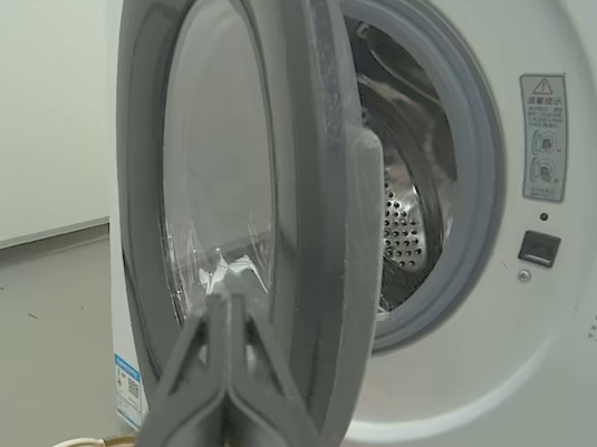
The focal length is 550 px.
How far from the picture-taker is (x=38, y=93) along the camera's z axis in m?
1.182

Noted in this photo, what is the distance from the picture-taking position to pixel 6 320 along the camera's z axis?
950 millimetres

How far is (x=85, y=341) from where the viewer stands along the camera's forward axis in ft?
3.046

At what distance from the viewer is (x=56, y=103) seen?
47.94 inches

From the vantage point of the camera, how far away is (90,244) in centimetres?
129.1

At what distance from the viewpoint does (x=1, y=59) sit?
1.102m
